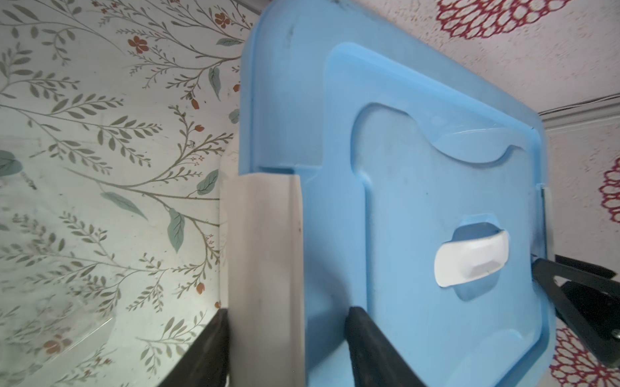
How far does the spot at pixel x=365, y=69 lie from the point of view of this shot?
110 millimetres

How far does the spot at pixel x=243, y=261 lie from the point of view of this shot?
72 millimetres

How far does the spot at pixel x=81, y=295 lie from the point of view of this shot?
170 millimetres

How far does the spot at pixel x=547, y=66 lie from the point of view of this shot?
448 millimetres

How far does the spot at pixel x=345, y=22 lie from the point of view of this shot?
99 millimetres

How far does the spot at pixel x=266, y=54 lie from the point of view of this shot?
79 millimetres

